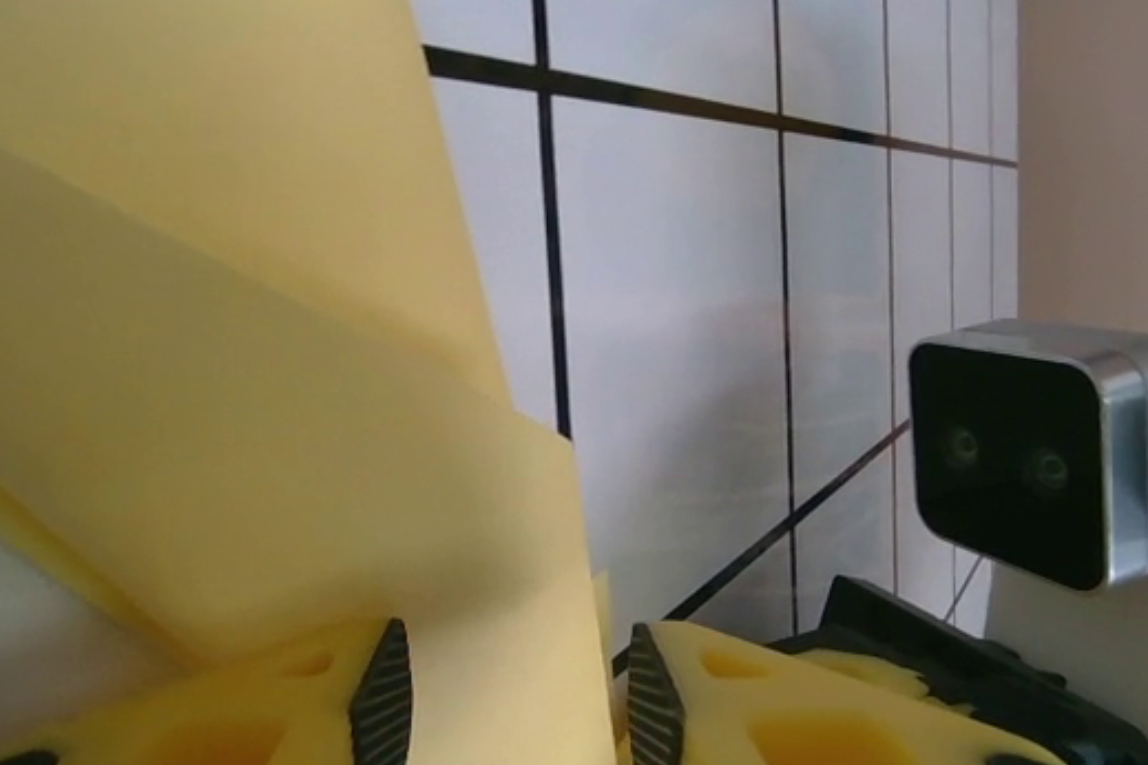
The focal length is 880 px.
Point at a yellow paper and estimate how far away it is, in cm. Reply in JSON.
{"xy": [268, 469], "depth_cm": 9.3}
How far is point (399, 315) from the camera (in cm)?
11.0
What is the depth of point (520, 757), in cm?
12.5
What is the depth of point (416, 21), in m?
0.112
